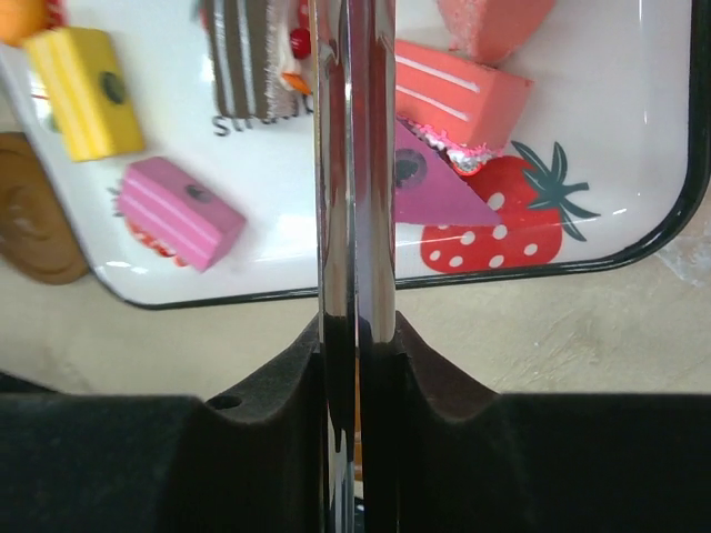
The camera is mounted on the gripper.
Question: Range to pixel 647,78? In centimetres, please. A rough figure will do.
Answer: 18

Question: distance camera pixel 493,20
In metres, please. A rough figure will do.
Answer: 0.16

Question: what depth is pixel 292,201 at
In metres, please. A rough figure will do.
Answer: 0.25

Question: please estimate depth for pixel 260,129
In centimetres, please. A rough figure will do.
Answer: 24

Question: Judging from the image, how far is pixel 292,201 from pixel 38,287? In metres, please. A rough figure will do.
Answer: 0.24

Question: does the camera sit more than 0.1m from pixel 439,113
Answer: yes

